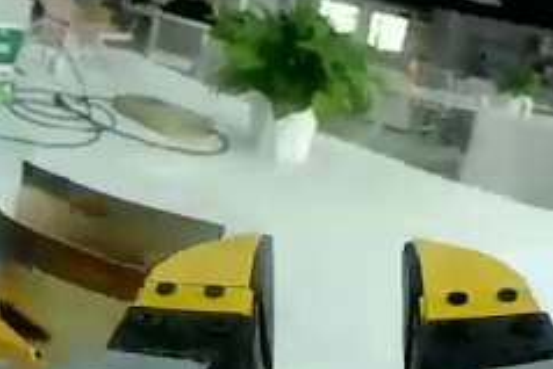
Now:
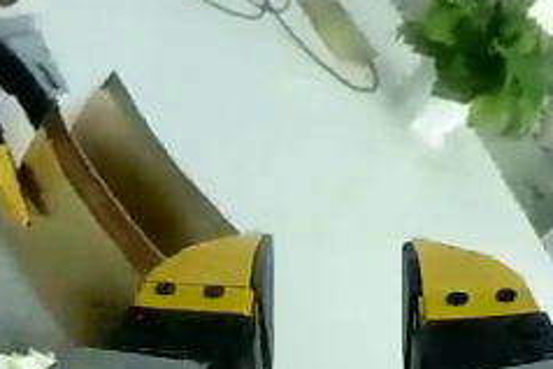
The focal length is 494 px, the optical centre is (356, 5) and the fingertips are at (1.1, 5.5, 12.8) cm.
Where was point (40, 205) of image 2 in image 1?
[37, 331]
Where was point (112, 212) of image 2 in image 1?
[91, 263]
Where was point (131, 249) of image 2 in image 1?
[120, 286]
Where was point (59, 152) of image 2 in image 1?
[26, 256]
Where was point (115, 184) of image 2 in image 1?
[82, 239]
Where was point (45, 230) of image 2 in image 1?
[56, 354]
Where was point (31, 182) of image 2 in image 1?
[16, 315]
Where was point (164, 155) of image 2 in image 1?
[105, 202]
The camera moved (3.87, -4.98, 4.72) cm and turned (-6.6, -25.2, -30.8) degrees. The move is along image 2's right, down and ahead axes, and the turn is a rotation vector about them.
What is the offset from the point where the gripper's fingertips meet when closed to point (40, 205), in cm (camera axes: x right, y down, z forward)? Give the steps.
Match in image 1: (37, 331)
Lens distortion: too large to triangulate
Depth by eye ≈ 22.1 cm
Right of the camera ≈ -17.9 cm
Down from the camera ≈ 11.4 cm
Offset = (right, down, depth) − fingertips = (-17.9, 11.4, 22.1) − (1.1, 5.5, 12.8) = (-19.0, 5.9, 9.3) cm
Between the fingers? no
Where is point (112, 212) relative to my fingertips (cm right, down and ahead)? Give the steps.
Match in image 1: (91, 263)
Lens distortion: too large to triangulate
Depth by eye ≈ 19.5 cm
Right of the camera ≈ -11.3 cm
Down from the camera ≈ 9.7 cm
Offset = (right, down, depth) − fingertips = (-11.3, 9.7, 19.5) − (1.1, 5.5, 12.8) = (-12.4, 4.2, 6.7) cm
Between the fingers? no
